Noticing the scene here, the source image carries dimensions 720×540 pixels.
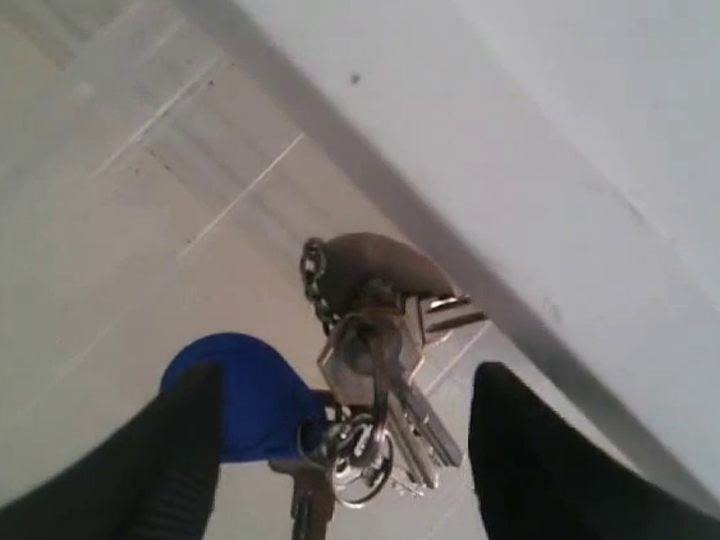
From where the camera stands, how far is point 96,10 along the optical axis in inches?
10.75

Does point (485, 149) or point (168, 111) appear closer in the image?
point (485, 149)

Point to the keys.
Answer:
(374, 342)

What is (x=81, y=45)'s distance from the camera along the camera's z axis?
273 mm

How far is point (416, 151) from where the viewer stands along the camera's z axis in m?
0.076

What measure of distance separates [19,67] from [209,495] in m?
0.235

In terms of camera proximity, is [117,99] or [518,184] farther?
[117,99]

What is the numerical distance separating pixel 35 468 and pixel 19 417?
23 millimetres

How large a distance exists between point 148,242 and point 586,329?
237 millimetres

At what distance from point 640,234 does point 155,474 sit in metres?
0.071

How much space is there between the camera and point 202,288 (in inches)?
11.58

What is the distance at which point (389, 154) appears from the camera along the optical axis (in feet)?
0.245

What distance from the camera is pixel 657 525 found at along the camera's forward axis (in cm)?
7.0

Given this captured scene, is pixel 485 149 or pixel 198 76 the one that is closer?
pixel 485 149

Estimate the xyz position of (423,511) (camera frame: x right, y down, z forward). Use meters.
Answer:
(0.032, 0.122, 0.329)

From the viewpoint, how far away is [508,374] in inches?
4.40

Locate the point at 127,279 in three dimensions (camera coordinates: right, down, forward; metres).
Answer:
(-0.104, 0.004, 0.284)

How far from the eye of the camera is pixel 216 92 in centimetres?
29.1
